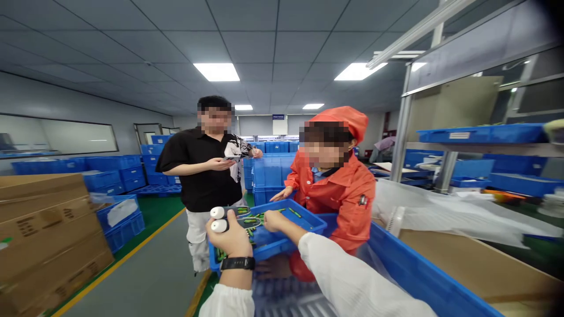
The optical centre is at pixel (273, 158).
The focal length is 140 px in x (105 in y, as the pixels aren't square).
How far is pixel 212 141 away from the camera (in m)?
0.89

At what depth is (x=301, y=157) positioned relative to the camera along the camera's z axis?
2.153 feet

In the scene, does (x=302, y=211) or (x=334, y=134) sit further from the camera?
(x=302, y=211)

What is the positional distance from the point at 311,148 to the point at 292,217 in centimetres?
42.4

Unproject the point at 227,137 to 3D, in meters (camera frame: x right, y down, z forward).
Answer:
(-0.325, -0.197, 0.967)

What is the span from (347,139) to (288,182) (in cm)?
47.0

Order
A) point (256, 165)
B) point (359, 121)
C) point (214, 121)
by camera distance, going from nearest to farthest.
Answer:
point (359, 121) < point (214, 121) < point (256, 165)

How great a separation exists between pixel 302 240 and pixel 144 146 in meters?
3.51

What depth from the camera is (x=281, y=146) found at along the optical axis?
247.7 cm

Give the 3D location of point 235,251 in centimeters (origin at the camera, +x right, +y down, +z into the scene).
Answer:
(-8.7, 27.7, 30.8)

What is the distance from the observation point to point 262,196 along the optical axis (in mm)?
1061

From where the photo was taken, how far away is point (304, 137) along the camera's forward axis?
491mm

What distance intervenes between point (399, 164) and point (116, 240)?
279.2cm

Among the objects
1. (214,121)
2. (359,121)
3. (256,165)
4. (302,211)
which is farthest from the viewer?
(256,165)

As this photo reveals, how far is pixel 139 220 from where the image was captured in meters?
1.64

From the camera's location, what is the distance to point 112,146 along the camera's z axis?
3.45m

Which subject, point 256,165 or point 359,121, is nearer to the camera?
point 359,121

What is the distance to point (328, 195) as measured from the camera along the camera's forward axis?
22.41 inches

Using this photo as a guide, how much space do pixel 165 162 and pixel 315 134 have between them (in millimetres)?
808

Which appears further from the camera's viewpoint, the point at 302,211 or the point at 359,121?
the point at 302,211

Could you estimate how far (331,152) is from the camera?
0.56 metres

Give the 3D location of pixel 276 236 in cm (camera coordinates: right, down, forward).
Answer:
(0.9, 37.5, 49.9)

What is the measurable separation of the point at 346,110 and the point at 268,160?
2.126 feet
